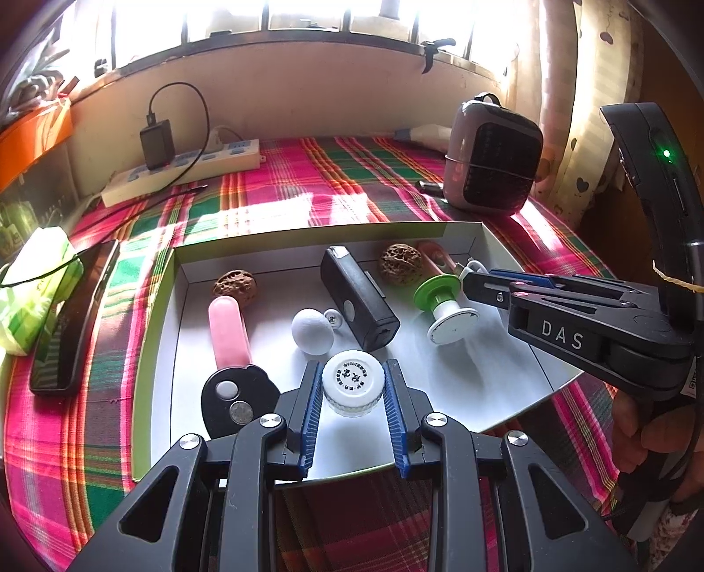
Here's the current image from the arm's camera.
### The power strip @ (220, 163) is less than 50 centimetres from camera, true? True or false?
True

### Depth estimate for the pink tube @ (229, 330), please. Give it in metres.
It's about 0.128 metres away.

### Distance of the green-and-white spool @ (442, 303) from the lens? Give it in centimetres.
15.3 centimetres, roughly.

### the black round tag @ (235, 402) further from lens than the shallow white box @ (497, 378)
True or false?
False

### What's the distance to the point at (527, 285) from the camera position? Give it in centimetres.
The depth is 11.5 centimetres.

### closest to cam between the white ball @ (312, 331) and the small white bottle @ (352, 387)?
It looks like the small white bottle is nearer.

